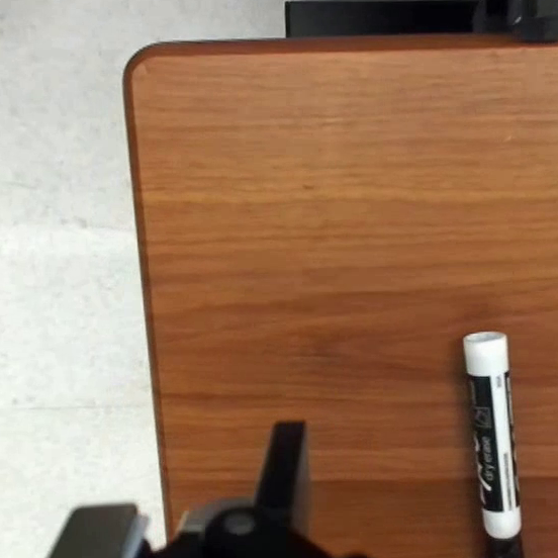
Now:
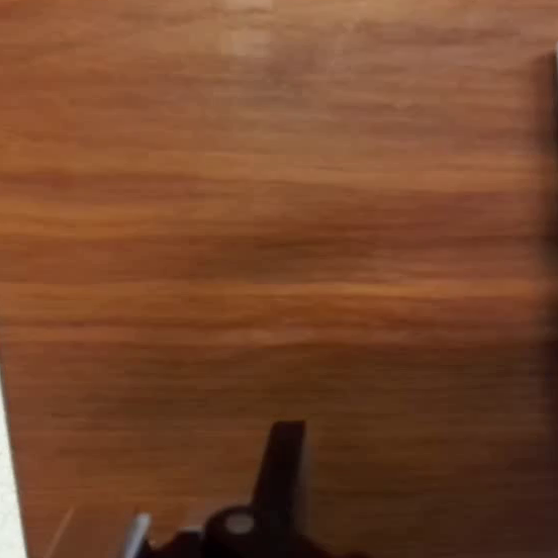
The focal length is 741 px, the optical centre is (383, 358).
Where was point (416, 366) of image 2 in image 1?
[398, 493]
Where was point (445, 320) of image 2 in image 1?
[413, 470]
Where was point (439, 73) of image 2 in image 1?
[409, 350]
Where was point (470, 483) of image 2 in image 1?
[428, 555]
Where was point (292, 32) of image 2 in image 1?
[335, 331]
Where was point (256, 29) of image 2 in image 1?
[316, 329]
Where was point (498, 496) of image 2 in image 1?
out of view
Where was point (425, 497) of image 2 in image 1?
out of view
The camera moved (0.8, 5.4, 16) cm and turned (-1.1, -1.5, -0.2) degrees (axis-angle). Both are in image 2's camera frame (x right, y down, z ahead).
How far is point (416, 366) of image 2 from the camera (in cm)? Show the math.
In image 1: (398, 493)
Lens distortion: small
Corrected for the turn = (398, 493) rotated by (1.1, 1.5, 0.2) degrees = (417, 479)
Disparity in y = 479 − 366 = 113 px
Pixels from centre = 479 − 358 = 121 px
Depth = (focal length × move down − pixels from centre × move ahead) ÷ disparity = (741 × 5.4 − 121 × 16) ÷ 113 = (4001.4 − 1936) ÷ 113 = 2065.4 ÷ 113 = 18.3 cm
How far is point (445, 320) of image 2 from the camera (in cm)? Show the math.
In image 1: (413, 470)
Lens distortion: small
Corrected for the turn = (413, 470) rotated by (1.1, 1.5, 0.2) degrees = (432, 456)
Disparity in y = 456 − 320 = 136 px
Pixels from centre = 456 − 358 = 98 px
Depth = (focal length × move down − pixels from centre × move ahead) ÷ disparity = (741 × 5.4 − 98 × 16) ÷ 136 = (4001.4 − 1568) ÷ 136 = 2433.4 ÷ 136 = 17.9 cm
